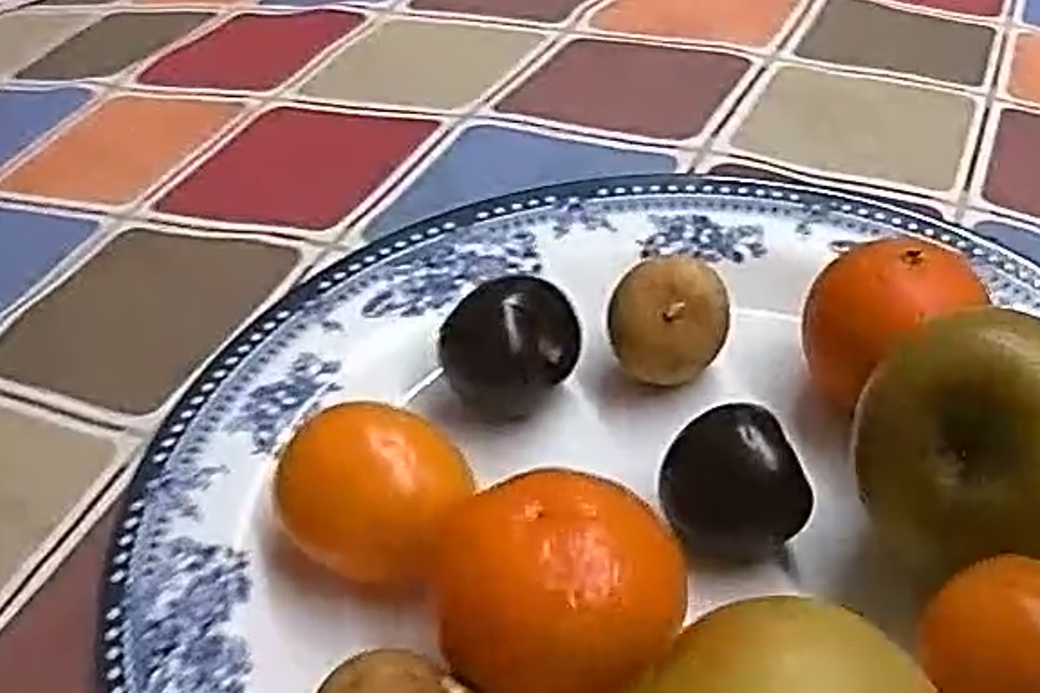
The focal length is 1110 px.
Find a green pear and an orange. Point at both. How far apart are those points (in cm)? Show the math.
Green pear: at (990, 430), depth: about 16.8 cm
Orange: at (558, 585), depth: about 16.0 cm
Difference across the image: about 7.1 cm
Depth difference = 16.8 - 16.0 = 0.8 cm
Total distance = sqrt(difference across the image^2 + depth difference^2) = sqrt(7.1^2 + 0.8^2) = 7.1 cm
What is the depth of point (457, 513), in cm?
17.1
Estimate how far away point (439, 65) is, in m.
0.360
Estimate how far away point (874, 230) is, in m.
0.258
